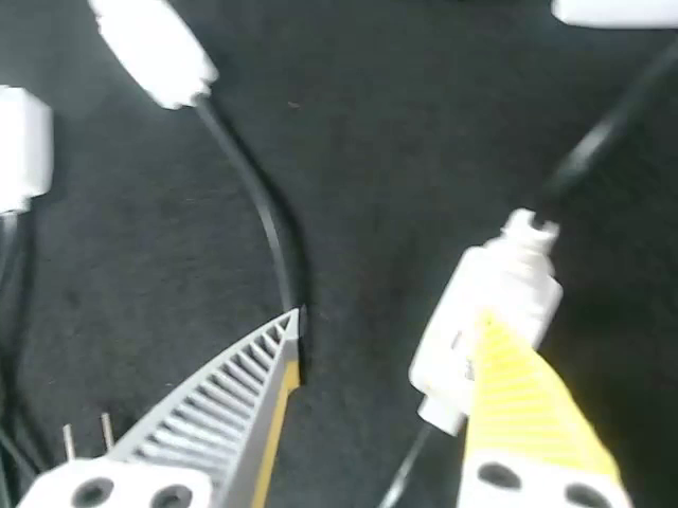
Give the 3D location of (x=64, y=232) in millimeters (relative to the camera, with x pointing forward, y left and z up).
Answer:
(207, 113, 7)

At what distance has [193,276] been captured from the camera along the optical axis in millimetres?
189

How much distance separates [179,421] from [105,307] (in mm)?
123

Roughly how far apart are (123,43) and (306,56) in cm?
7.7

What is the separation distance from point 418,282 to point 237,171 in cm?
8.6

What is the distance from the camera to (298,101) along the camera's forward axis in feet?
0.66

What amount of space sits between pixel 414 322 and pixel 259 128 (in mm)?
101

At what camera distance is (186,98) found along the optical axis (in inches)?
8.15

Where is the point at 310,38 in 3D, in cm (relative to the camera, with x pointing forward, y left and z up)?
(20.7, 0.7, 9.0)

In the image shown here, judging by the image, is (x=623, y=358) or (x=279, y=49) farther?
(x=279, y=49)

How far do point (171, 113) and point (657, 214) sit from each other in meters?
0.19

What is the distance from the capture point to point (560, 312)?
0.522 ft

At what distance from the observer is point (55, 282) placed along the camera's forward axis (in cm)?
20.1

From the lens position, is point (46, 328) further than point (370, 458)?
Yes

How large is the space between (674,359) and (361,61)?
15.3 centimetres

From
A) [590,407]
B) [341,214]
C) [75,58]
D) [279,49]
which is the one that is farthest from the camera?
[75,58]

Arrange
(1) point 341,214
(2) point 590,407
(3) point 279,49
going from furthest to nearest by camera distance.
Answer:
(3) point 279,49 → (1) point 341,214 → (2) point 590,407

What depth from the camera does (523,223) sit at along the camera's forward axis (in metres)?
0.14

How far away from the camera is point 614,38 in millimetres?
179

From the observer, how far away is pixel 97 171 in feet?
0.69

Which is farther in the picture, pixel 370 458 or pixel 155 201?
pixel 155 201

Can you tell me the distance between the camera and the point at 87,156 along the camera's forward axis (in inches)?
8.45

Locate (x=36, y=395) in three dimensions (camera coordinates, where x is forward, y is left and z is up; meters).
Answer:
(0.191, 0.115, -0.058)
